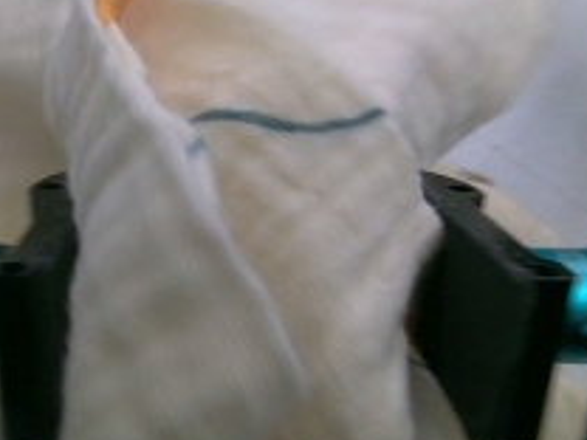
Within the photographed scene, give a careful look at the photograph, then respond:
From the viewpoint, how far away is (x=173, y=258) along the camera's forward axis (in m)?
0.08

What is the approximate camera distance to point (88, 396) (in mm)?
75

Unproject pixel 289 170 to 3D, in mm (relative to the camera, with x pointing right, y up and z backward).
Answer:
(-1, 7, -88)

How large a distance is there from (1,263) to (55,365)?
1.5 cm

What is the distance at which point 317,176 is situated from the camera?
89 millimetres

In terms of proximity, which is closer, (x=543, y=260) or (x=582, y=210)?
(x=543, y=260)

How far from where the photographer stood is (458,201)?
10.8 cm

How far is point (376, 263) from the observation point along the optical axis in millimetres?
88

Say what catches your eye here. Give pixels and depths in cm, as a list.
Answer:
- cloth [255, 131]: 8.9 cm

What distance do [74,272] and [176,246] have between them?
0.02 meters

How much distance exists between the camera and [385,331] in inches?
3.34

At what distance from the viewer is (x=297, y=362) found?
0.08 metres

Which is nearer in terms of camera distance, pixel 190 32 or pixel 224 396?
pixel 224 396

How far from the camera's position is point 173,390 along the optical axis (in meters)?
0.07

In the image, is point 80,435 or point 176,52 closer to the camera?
point 80,435

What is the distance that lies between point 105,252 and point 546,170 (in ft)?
0.62

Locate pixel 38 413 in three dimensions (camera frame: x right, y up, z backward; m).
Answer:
(-0.033, -0.025, -0.076)

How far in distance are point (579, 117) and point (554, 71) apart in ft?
0.09
